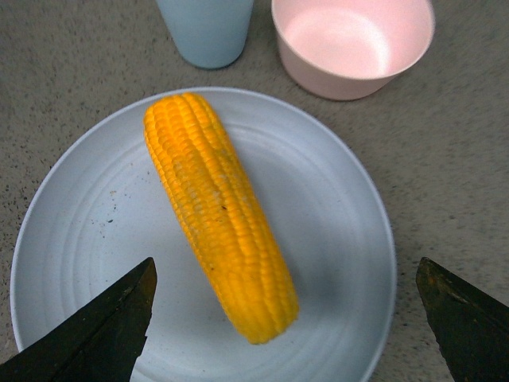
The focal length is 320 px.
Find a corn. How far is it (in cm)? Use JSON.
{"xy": [203, 178], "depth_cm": 17.4}
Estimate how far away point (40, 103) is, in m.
0.24
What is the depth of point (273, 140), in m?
0.23
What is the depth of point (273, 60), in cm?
26.4
